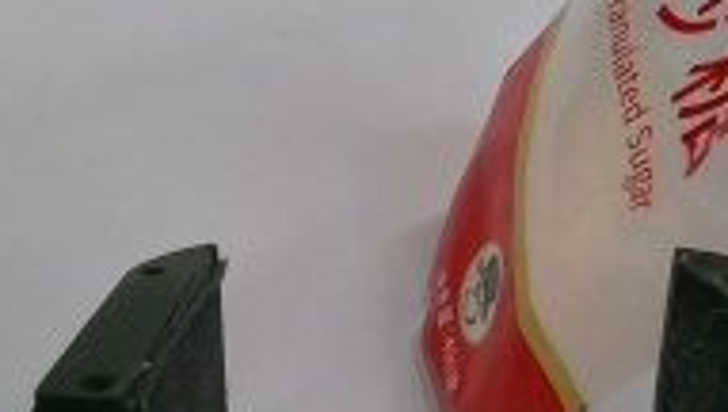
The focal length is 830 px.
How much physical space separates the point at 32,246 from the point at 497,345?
4.49 inches

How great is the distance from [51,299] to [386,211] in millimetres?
92

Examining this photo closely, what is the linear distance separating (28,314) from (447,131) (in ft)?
0.434

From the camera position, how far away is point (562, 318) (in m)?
0.147

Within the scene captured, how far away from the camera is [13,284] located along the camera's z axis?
0.193 m

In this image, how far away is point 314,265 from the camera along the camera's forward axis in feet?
0.713

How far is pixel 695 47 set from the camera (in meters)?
0.142

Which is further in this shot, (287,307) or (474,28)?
(474,28)

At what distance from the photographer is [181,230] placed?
213 millimetres

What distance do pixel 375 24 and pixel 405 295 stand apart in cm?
9.9

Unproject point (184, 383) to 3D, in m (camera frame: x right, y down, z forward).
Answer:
(-0.019, 0.019, 0.087)

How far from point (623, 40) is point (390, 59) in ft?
0.388

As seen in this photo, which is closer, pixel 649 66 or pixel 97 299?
pixel 649 66

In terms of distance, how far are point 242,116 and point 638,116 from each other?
4.87 inches

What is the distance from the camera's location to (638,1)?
0.158 meters

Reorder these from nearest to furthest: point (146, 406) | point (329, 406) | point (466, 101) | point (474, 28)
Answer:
point (146, 406) < point (329, 406) < point (466, 101) < point (474, 28)

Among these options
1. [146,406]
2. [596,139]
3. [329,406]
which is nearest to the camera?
[146,406]

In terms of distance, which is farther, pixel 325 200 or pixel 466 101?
pixel 466 101

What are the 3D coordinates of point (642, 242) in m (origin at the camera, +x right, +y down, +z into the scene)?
(0.043, 0.006, 0.128)

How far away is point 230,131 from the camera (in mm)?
235

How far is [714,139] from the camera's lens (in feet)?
0.429

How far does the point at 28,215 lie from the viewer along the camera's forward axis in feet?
0.669

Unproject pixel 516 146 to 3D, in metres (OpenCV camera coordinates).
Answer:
(0.031, -0.012, 0.173)
